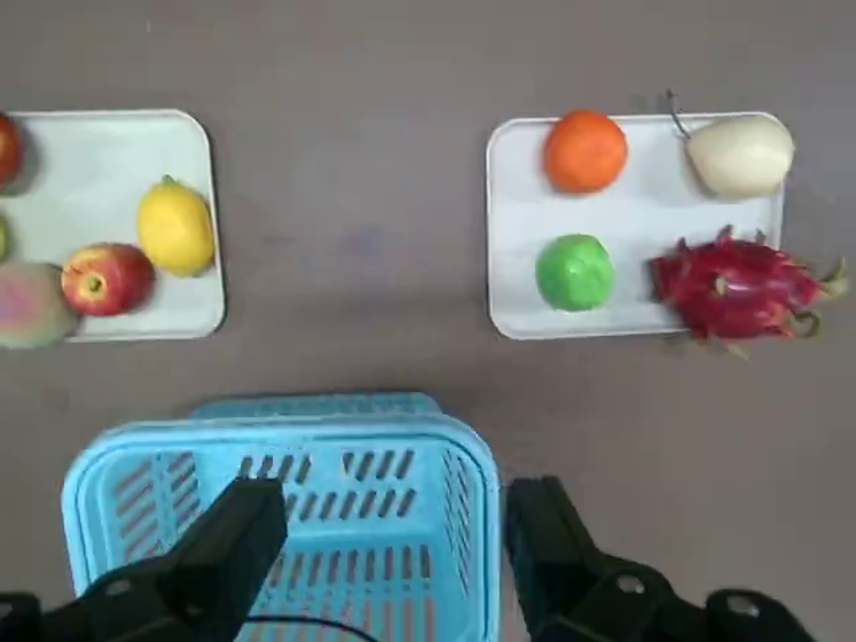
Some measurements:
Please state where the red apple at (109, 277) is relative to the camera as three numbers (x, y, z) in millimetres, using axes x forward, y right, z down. (466, -293, -45)
